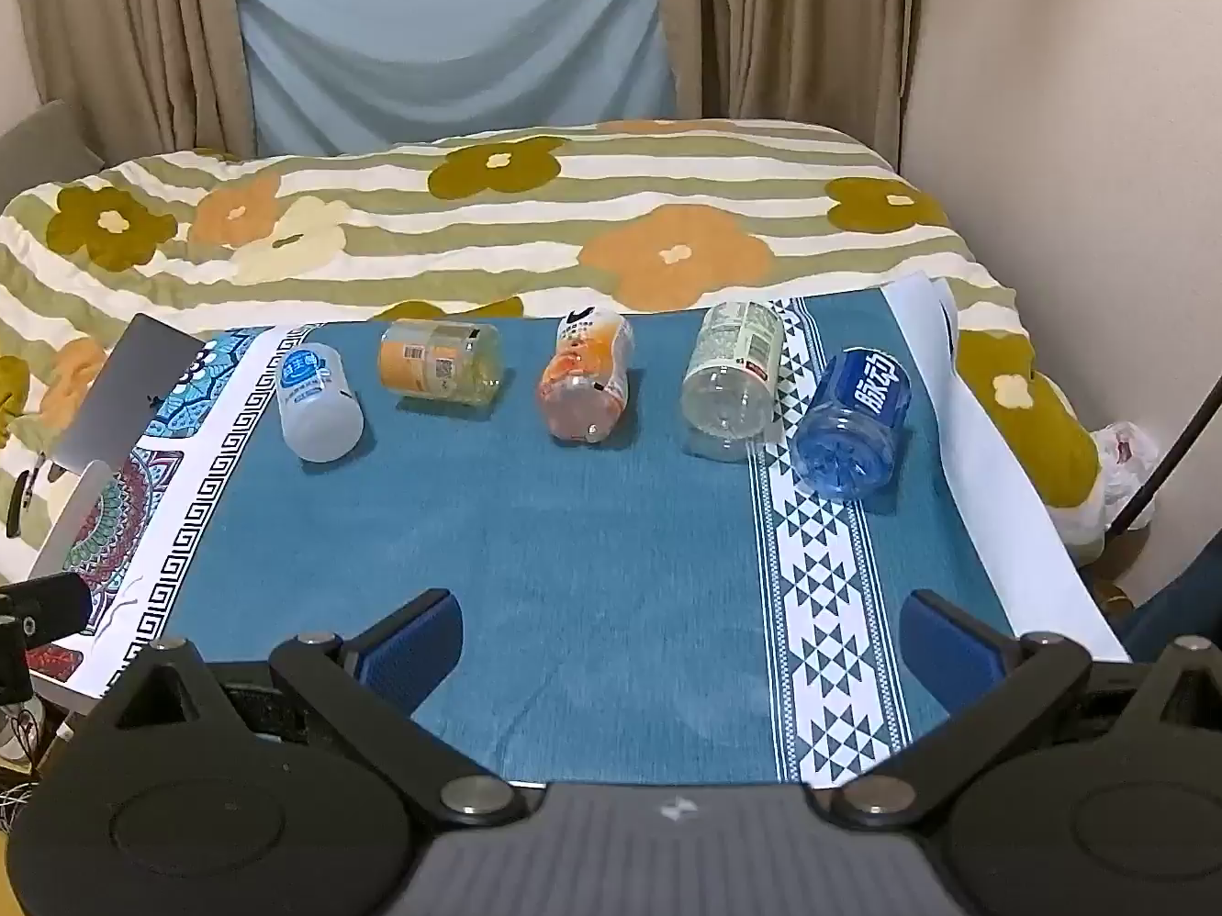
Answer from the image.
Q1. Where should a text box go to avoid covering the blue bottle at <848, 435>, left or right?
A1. Left.

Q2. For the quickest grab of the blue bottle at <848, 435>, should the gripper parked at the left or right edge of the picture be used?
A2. Right.

